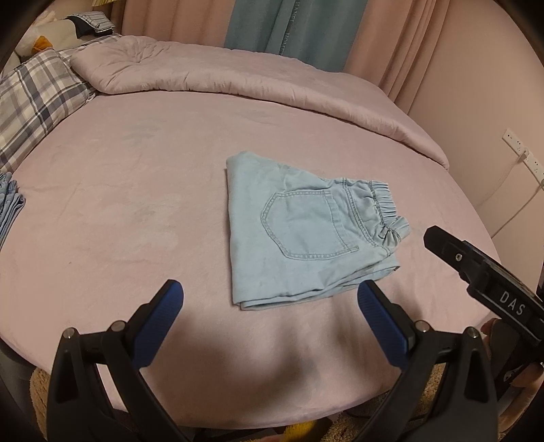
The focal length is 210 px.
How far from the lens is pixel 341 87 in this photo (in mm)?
838

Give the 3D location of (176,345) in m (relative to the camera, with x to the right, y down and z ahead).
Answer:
(-0.090, 0.114, 0.155)

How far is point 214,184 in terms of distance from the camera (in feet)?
0.996

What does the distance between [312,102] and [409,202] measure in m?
0.427

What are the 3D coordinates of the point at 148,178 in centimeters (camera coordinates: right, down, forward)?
(-19.4, -7.0, 28.0)

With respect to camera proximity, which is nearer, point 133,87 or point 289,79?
point 133,87

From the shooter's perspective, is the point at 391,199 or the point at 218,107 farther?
the point at 218,107

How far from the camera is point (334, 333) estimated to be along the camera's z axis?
0.649 feet

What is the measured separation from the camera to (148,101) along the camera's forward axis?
45.7 centimetres

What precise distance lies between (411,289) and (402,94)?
1715mm

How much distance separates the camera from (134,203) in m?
0.244

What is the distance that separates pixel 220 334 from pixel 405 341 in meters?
0.164

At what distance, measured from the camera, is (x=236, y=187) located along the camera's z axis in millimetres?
259

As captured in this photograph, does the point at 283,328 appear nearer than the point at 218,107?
Yes

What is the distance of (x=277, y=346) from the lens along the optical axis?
0.179m

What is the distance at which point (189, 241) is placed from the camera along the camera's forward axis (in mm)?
232

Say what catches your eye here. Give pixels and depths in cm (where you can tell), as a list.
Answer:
- plaid pillow (37, 95)
- pink duvet (237, 74): 54.5 cm

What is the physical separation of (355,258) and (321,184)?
0.400ft
